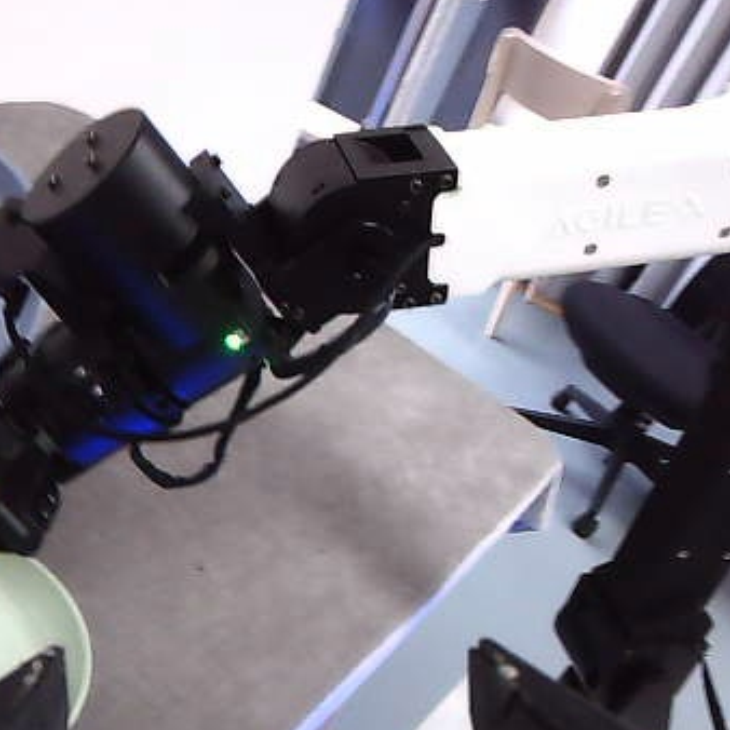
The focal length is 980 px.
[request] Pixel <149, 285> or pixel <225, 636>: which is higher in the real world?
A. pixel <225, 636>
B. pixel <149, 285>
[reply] B
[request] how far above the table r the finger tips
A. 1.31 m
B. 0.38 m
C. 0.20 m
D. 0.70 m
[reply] B
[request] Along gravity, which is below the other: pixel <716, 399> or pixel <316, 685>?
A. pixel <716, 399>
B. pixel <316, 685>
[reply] B
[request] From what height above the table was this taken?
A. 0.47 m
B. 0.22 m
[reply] A
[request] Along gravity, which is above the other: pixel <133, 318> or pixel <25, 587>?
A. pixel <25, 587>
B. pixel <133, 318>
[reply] B
